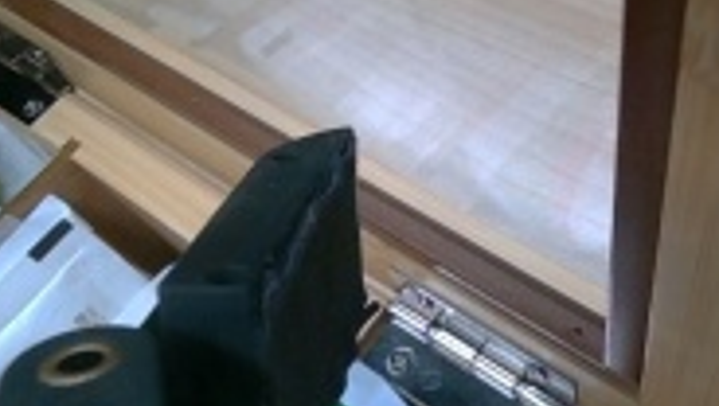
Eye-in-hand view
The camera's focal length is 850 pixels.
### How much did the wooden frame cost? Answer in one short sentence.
I can't tell the wooden frame's price from a photo.

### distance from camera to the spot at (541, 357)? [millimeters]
around 138 millimeters

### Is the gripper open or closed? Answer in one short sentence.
I can't tell for sure, because the photo doesn't clearly show two separate fingers.

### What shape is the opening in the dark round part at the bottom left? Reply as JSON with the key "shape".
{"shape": "round"}

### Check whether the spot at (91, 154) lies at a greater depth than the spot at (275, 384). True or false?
true

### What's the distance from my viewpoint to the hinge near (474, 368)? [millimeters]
around 147 millimeters

